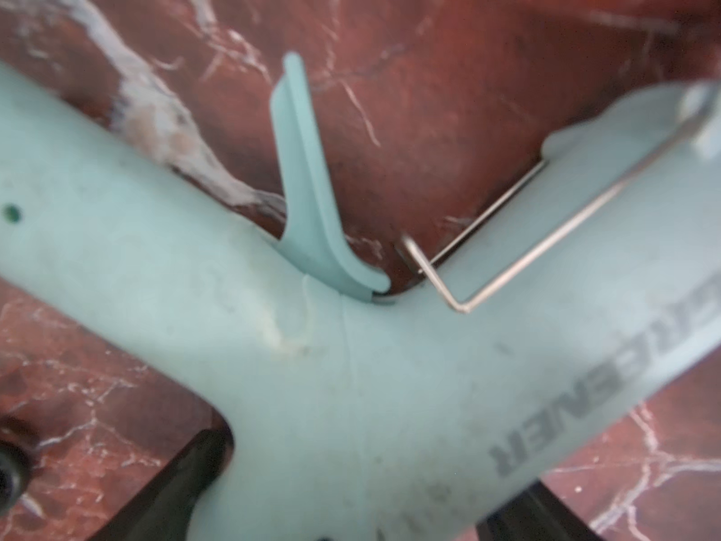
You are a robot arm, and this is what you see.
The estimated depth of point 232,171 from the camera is 8 centimetres.
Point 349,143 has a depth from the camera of 8 centimetres.
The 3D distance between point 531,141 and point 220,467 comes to 12 centimetres.
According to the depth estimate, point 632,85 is 8 centimetres from the camera.
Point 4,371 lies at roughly 8 centimetres from the camera.
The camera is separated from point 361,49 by 7 centimetres.
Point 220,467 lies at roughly 9 centimetres from the camera.
